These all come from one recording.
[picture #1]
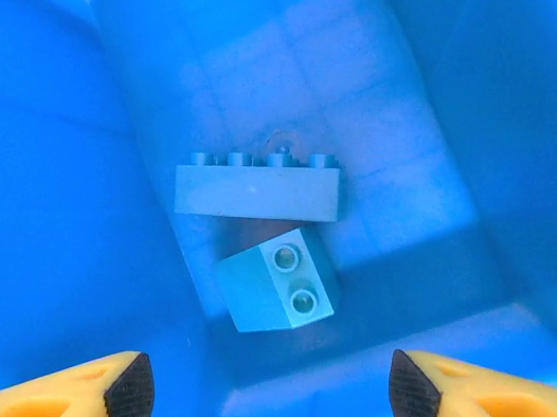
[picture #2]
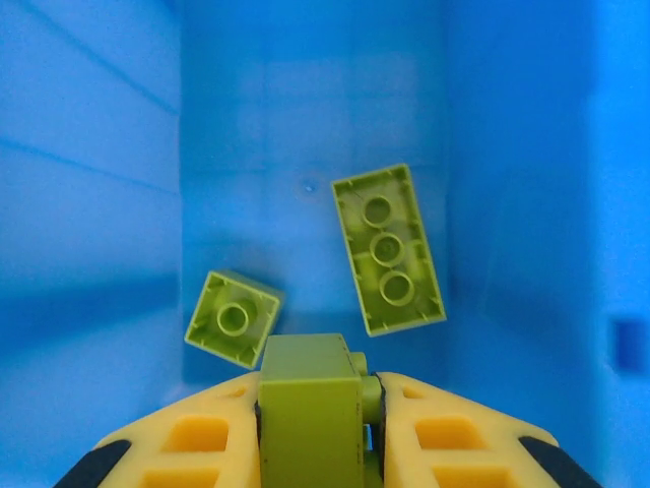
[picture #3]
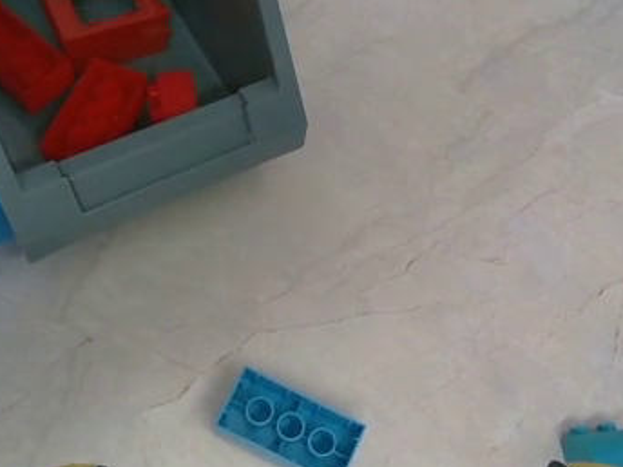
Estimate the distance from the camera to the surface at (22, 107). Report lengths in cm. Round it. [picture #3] Along the camera's viewing axis, the surface at (22, 107) is 39 cm out.
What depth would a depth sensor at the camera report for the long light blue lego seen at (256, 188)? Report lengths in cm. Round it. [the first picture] The long light blue lego seen at (256, 188) has a depth from the camera of 15 cm.
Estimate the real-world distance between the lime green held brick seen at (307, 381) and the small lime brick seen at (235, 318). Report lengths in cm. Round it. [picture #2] Measured in 3D, the distance from the lime green held brick seen at (307, 381) to the small lime brick seen at (235, 318) is 10 cm.
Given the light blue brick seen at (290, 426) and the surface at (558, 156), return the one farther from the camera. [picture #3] Of the light blue brick seen at (290, 426) and the surface at (558, 156), the one farther from the camera is the surface at (558, 156).
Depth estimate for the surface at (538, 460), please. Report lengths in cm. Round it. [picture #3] Measured from the camera, the surface at (538, 460) is 36 cm away.
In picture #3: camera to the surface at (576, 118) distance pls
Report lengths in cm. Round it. The surface at (576, 118) sits 46 cm from the camera.
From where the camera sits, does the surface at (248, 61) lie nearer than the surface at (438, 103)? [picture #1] No.
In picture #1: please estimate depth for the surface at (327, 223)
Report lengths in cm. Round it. The range from the camera to the surface at (327, 223) is 18 cm.
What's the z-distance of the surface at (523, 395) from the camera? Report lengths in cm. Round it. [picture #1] The scene depth at the surface at (523, 395) is 7 cm.
